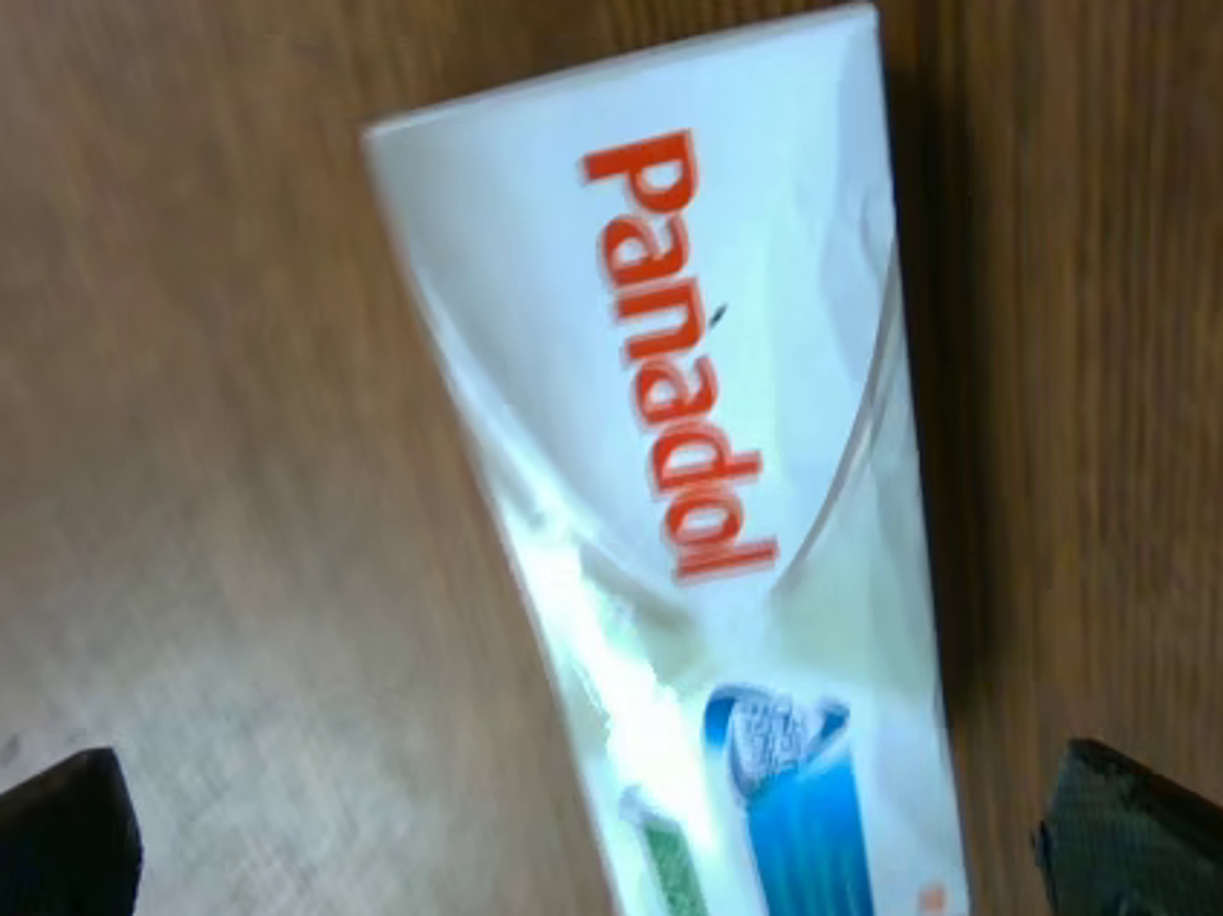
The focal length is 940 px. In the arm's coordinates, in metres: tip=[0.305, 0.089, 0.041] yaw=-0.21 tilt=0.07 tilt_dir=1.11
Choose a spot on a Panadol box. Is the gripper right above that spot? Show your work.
Panadol box: pixel (680, 463)
Spot straight below the gripper: (589, 629)
Offset right in the image ~ 0.010 m
Offset up in the image ~ 0.024 m
Image right, in the arm's axes = (cos(yaw), sin(yaw)) = (cos(-0.21), sin(-0.21)) = (0.978, -0.208)
Image up, in the arm's axes = (-sin(yaw), cos(yaw)) = (0.208, 0.978)
Move = offset right * image right + offset up * image up = 0.010 * (0.978, -0.208) + 0.024 * (0.208, 0.978) = (0.015, 0.021) m
Target = tip + move = (0.305, 0.089) + (0.015, 0.021) = (0.320, 0.110) m
Length of the move = sqrt(0.015**2 + 0.021**2) = 0.026 m
Lined up (within 0.02 m)? 0.026 >= 0.02, so no
